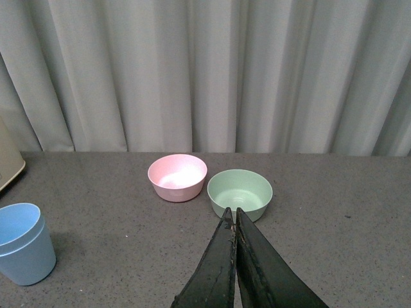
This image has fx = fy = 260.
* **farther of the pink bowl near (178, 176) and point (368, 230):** pink bowl near (178, 176)
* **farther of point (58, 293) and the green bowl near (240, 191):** green bowl near (240, 191)
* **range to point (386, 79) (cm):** 56
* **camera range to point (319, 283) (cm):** 36
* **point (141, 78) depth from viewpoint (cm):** 56
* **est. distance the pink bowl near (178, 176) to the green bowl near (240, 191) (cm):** 14
